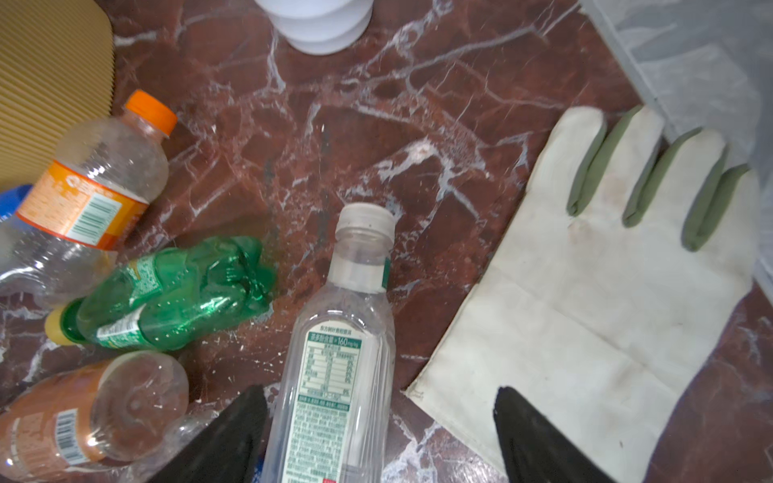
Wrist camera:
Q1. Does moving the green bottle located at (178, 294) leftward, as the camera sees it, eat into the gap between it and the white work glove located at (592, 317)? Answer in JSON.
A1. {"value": "no"}

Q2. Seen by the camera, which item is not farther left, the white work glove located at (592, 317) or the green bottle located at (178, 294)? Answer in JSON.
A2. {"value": "the white work glove"}

